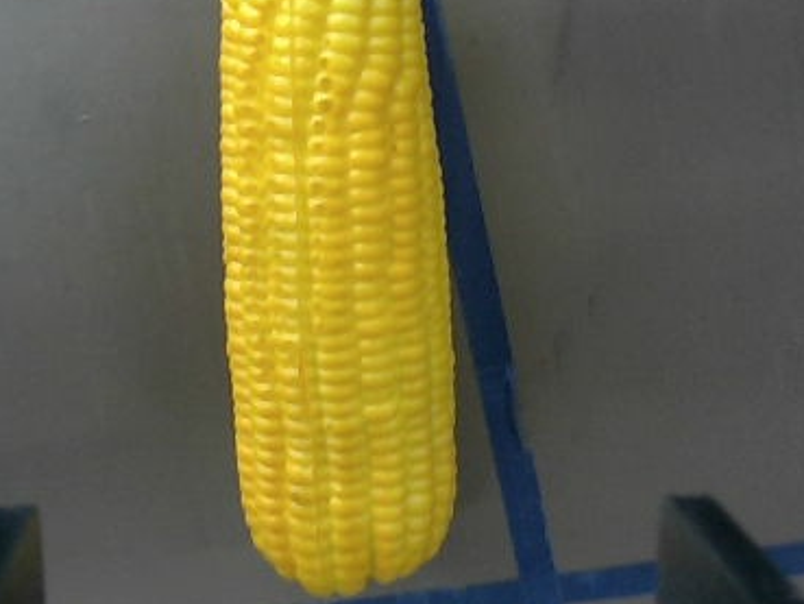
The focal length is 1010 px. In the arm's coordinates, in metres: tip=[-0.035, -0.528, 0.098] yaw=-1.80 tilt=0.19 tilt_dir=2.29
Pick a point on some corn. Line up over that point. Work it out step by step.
Corn: pixel (336, 284)
Spot straight below the gripper: (350, 372)
Gap right in the picture ≈ -0.004 m
Gap up in the picture ≈ 0.020 m
Picture right, in the arm's axes = (cos(yaw), sin(yaw)) = (cos(-1.80), sin(-1.80)) = (-0.227, -0.974)
Picture up, in the arm's axes = (-sin(yaw), cos(yaw)) = (0.974, -0.227)
Move = gap right × picture right + gap up × picture up = -0.004 × (-0.227, -0.974) + 0.020 × (0.974, -0.227) = (0.020, -0.001) m
New position = tip + move = (-0.035, -0.528) + (0.020, -0.001) = (-0.015, -0.529) m
Distance to move = √(0.020² + (-0.001)²) = 0.02002 m
Already lined up (within 0.02 m)? 0.02002 ≥ 0.02, so no
